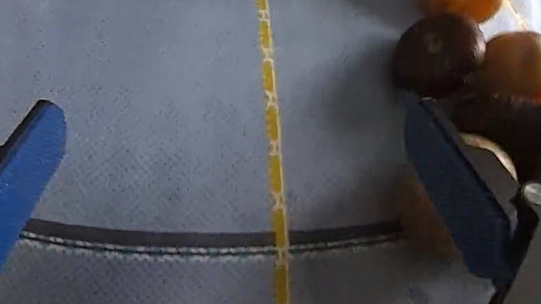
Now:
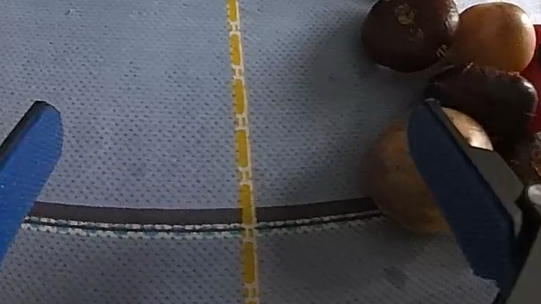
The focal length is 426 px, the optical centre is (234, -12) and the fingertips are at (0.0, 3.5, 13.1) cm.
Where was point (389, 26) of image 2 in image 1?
[417, 55]
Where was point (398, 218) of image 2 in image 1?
[423, 241]
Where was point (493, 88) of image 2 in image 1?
[518, 115]
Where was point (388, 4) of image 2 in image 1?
[417, 33]
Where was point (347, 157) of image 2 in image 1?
[375, 183]
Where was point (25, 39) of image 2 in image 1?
[57, 63]
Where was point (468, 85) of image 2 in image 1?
[493, 112]
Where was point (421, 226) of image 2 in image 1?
[443, 248]
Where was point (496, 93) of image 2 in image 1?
[520, 120]
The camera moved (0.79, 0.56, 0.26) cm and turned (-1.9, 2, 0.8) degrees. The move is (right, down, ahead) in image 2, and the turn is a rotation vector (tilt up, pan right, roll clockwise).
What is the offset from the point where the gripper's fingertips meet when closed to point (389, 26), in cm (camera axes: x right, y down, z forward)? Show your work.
Same point in image 1: (417, 55)
Lens distortion: too large to triangulate
Estimated depth ≈ 16.1 cm
Right of the camera ≈ 6.1 cm
Down from the camera ≈ 1.5 cm
From the fingertips = (right, down, depth) - fingertips = (6.1, 1.5, 16.1) - (0.0, 3.5, 13.1) = (6.1, -2.0, 3.0) cm
Is that point where the fingertips would close? no
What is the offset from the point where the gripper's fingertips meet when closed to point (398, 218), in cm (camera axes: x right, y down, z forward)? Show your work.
Same point in image 1: (423, 241)
Lens distortion: too large to triangulate
Estimated depth ≈ 11.8 cm
Right of the camera ≈ 5.4 cm
Down from the camera ≈ 7.6 cm
From the fingertips = (right, down, depth) - fingertips = (5.4, 7.6, 11.8) - (0.0, 3.5, 13.1) = (5.4, 4.1, -1.3) cm
Is that point where the fingertips would close? no
